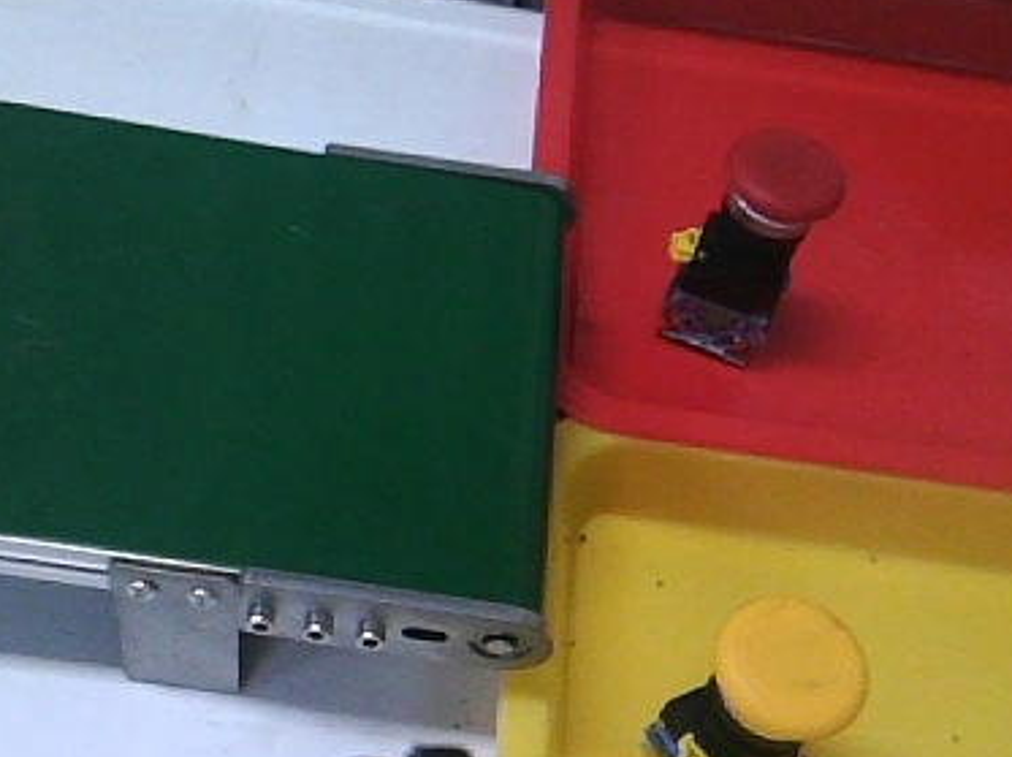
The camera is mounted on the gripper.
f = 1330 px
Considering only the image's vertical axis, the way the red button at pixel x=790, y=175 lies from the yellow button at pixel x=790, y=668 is up.
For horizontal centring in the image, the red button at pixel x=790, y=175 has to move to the left.
